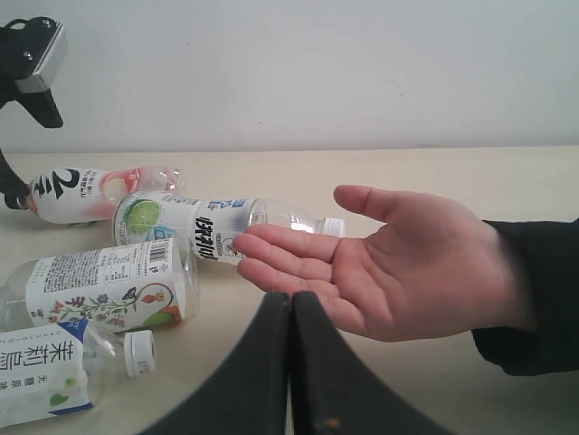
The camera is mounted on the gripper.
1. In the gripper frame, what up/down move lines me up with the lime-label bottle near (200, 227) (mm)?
down by 97
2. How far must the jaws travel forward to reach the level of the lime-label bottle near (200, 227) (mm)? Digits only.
280
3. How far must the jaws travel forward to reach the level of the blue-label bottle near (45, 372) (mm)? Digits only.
130
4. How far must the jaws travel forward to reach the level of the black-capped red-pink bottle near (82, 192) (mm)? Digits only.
350
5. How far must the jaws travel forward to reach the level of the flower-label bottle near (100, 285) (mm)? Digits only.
193
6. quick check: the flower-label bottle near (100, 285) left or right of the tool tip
left
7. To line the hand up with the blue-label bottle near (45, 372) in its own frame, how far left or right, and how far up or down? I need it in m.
left by 0.152; down by 0.130
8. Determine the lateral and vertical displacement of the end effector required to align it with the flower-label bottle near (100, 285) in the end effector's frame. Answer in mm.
left by 137; down by 105
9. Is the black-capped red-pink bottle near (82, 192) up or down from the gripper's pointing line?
down
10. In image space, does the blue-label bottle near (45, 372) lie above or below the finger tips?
below
